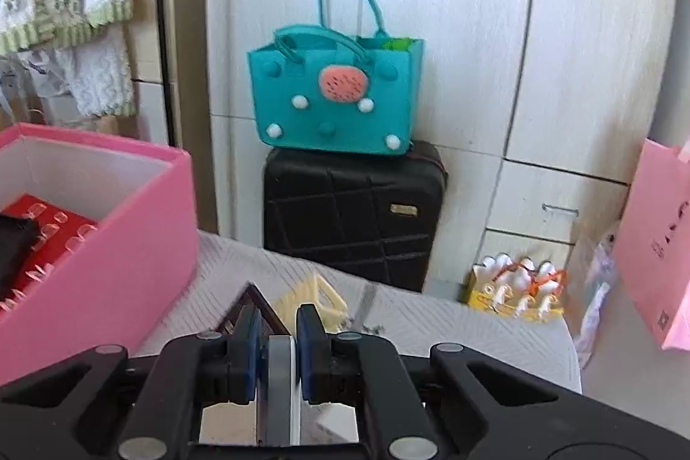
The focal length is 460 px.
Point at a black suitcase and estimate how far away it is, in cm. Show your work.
Position in the image: (356, 213)
Edge pixels: (264, 180), (437, 220)
Size in pixels = √((437 - 264)² + (220 - 180)²) = 178 px
Physical size ≈ 34.2 cm
Distance from the camera = focal length × physical size / size in pixels = 460 × 34.2 / 178 = 88.4 cm
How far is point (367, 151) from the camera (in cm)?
84.6
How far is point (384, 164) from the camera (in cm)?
85.2
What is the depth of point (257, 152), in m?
1.13
